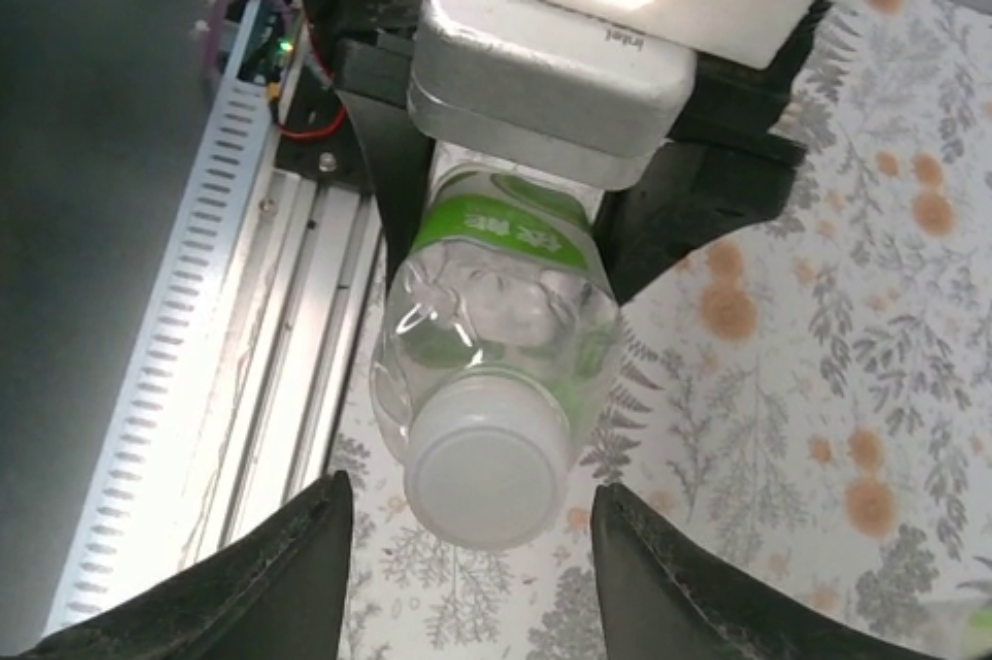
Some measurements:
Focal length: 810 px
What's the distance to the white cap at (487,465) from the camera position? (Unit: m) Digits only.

0.153

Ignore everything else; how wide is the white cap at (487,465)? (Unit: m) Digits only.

0.030

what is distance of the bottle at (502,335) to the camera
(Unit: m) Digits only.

0.188

